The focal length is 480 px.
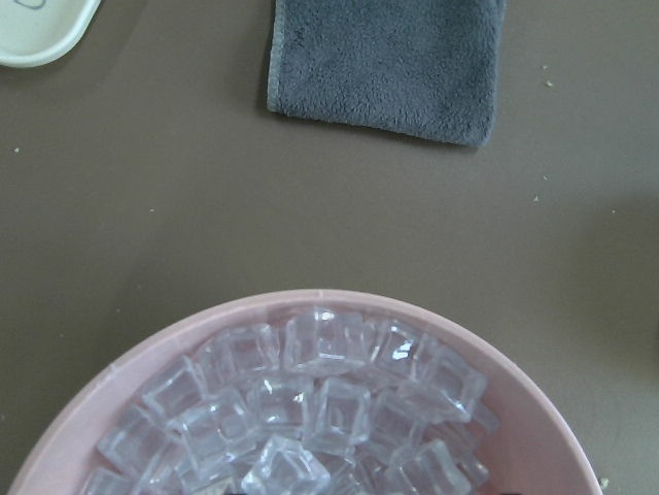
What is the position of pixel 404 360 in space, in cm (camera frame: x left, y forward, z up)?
(-2.7, 17.7, -4.3)

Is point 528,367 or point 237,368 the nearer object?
point 237,368

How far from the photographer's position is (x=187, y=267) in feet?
0.813

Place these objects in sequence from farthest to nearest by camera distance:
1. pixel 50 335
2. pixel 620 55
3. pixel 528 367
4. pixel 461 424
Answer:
pixel 620 55 > pixel 528 367 > pixel 50 335 > pixel 461 424

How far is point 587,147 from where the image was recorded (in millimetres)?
275

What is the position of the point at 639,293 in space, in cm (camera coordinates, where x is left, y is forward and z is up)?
(-17.5, 26.9, -2.7)

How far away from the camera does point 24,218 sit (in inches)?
9.55

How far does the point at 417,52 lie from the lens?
0.853 feet

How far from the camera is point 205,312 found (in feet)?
0.513

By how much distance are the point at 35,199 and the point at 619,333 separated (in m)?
0.322

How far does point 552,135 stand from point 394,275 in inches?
4.86

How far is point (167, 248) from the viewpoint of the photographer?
0.248m

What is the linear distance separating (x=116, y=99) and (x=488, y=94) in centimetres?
19.8

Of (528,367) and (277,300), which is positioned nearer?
(277,300)

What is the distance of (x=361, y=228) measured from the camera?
0.258 metres

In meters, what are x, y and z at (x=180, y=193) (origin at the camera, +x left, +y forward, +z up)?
(0.079, 0.251, 0.028)

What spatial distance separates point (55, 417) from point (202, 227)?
0.118 meters

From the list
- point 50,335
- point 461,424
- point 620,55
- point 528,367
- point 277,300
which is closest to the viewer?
point 277,300

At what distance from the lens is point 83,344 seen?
23.9 cm

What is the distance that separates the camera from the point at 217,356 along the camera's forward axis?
18.1cm

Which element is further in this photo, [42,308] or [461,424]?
[42,308]

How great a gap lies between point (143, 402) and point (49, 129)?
15.9 cm

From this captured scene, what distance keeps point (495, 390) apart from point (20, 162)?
250mm
